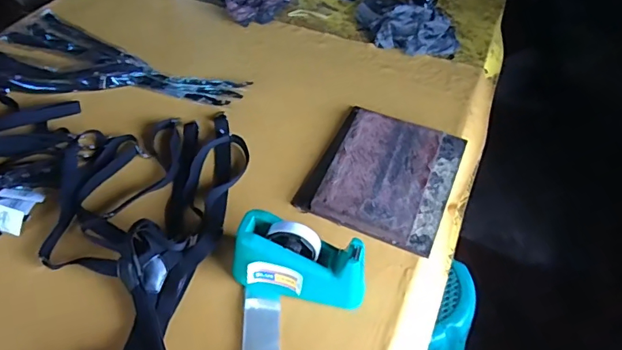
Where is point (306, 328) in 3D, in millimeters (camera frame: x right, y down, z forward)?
(-6, 223, 691)

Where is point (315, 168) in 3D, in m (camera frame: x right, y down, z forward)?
(0.007, -0.013, 0.872)

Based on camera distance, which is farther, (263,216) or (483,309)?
(483,309)

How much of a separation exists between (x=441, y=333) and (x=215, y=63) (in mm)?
771

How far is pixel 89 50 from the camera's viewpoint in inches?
43.18

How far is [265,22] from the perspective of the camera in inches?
47.94

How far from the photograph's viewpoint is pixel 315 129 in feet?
3.14

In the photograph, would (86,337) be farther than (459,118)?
No

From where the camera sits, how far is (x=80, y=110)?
971 mm

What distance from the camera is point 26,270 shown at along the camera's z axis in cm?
72.2

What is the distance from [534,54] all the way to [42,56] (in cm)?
180.6

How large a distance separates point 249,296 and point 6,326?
354 mm

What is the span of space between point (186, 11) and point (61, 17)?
0.33 metres

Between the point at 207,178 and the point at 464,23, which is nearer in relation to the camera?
the point at 207,178

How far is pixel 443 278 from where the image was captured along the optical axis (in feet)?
2.57

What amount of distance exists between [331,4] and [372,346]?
94.7cm

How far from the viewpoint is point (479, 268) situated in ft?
5.20

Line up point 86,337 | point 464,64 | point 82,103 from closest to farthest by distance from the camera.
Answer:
point 86,337 → point 82,103 → point 464,64

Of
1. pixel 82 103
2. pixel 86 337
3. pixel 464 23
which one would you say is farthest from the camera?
pixel 464 23

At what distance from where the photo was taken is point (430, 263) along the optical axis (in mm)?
773

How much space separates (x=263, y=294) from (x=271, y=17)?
786 mm

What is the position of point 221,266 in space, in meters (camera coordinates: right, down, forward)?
(-0.146, 0.147, 0.753)

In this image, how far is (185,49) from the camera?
3.591 ft
